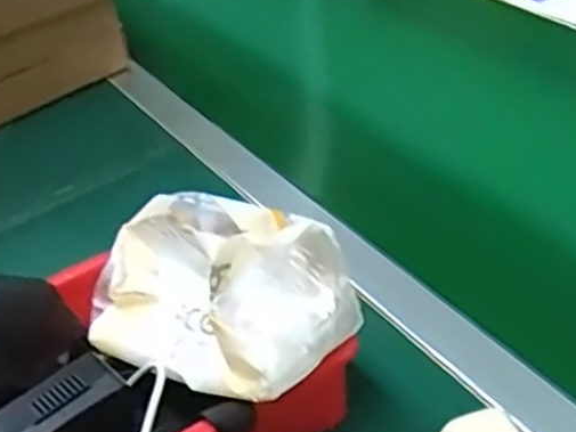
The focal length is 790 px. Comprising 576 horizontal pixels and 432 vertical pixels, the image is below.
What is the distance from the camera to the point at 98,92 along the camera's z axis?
2.933 ft

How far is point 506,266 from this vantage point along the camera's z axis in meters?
1.450

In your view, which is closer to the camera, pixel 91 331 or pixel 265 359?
pixel 265 359

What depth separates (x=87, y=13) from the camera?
2.841 feet

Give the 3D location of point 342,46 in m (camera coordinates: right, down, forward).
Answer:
(0.103, -0.320, 1.500)

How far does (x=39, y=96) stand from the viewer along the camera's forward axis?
857mm

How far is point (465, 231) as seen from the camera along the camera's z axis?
5.069ft

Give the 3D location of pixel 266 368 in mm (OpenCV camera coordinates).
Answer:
(-11, 79, 413)

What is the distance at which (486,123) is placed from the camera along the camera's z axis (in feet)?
4.512

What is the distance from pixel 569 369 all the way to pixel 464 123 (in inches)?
18.60

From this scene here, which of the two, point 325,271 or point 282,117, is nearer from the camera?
point 325,271

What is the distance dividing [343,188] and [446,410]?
1.189 metres

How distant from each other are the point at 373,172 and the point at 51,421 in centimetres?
126.1

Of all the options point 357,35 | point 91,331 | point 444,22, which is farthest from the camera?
point 357,35

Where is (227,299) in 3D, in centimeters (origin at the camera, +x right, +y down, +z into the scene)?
(-3.2, 4.5, 42.5)

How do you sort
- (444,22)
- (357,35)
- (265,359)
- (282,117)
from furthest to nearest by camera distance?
(282,117), (357,35), (444,22), (265,359)

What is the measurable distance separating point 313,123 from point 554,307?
593 millimetres

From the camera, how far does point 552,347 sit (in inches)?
56.85

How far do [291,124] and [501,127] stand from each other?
48.7cm

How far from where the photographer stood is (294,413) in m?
0.448

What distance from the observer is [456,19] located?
1.306 metres

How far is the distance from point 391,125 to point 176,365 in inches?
46.34

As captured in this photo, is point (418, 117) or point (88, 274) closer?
point (88, 274)
